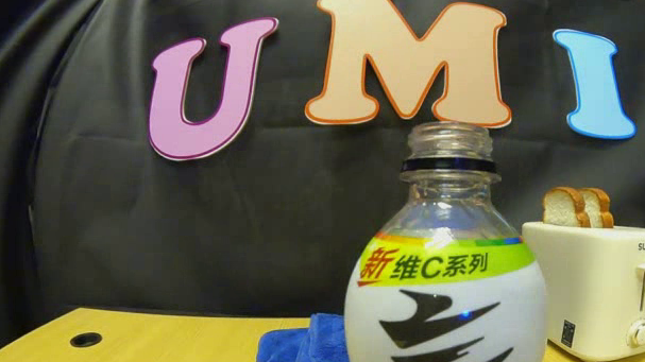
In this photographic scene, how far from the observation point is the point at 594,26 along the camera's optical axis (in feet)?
1.892

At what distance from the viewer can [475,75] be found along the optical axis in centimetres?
59.2

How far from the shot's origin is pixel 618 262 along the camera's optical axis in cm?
24.4

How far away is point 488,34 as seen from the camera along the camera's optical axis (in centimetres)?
59.6

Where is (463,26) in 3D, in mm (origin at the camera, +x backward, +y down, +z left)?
(-602, -382, -250)

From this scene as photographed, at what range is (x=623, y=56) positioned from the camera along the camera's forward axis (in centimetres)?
54.9

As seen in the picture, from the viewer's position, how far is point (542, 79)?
1.943 ft

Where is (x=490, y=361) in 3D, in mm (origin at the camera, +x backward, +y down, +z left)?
(-70, 54, -42)

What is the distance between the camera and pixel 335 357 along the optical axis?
277 millimetres

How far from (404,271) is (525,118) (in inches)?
25.80

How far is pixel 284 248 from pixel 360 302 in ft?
1.871

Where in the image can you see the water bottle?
(445, 361)

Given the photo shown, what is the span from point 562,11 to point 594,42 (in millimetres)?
123

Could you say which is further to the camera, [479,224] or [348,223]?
[348,223]

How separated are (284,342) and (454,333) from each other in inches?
12.90

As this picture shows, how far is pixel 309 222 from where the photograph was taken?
0.639m

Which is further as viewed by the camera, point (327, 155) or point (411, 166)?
point (327, 155)

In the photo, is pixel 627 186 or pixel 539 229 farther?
pixel 627 186
